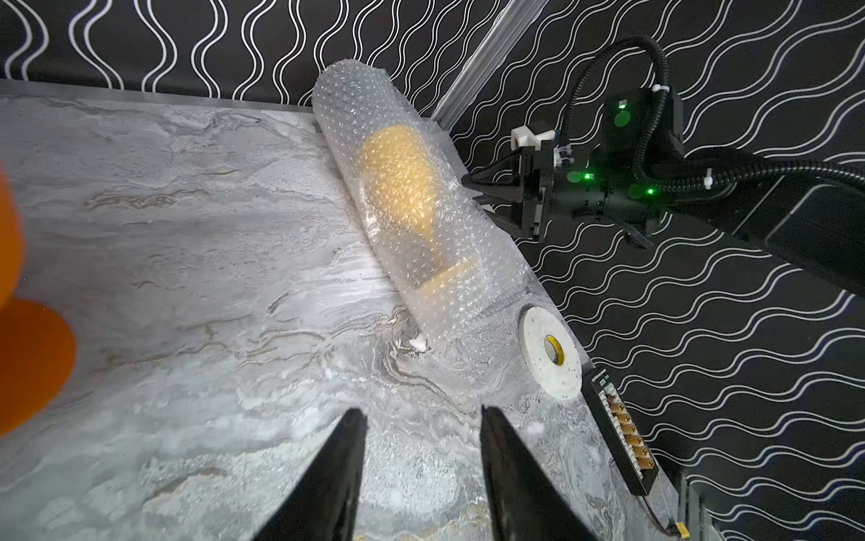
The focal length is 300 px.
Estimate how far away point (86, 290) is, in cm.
19.3
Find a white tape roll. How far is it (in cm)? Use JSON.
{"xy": [548, 346], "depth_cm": 45.9}
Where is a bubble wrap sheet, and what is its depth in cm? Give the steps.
Location: (403, 183)
Edges: (362, 222), (450, 166)
Size in the image = sqrt((450 - 362)**2 + (222 - 166)**2) = 104 px
True size ~ 12.6 cm
Depth = focal length * true size / size in the image = 300 * 12.6 / 104 = 36.3 cm
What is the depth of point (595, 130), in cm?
47.4
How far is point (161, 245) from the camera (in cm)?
22.8
